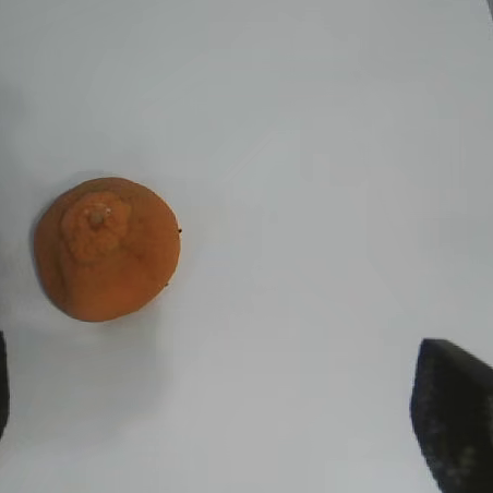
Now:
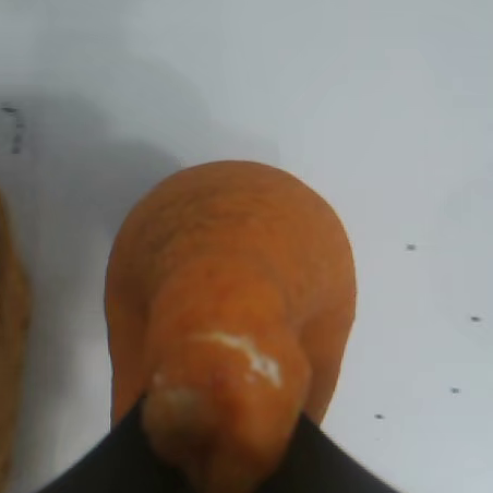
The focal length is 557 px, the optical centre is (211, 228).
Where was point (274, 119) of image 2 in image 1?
[50, 110]
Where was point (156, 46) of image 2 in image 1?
out of view
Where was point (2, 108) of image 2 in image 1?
out of view
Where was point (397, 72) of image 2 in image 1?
[143, 69]
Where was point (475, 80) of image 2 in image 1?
[200, 70]
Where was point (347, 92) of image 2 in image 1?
[107, 86]
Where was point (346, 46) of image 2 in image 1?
[104, 54]
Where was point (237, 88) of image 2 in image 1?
[19, 90]
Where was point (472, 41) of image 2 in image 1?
[196, 44]
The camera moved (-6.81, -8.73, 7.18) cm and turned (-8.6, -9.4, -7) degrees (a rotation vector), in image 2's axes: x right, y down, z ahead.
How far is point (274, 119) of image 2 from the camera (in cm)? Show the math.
Match in image 1: (50, 110)
Lens distortion: small
With the camera's turn undone = (50, 110) rotated by (8.6, 9.4, 7) degrees = (161, 11)
Shift in x = 161 - 274 = -113 px
Pixels from centre = 161 - 211 = -50 px
Depth = (focal length * move right - pixels from centre * move ahead) / shift = (557 * (-6.81) - (-50) * 7.18) / (-113) = (-3793.17 - (-359)) / (-113) = -3434.17 / (-113) = 30.4 cm
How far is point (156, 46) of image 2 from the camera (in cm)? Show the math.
Match in image 1: out of view, so can't triangulate
Estimated depth ≈ 32.7 cm
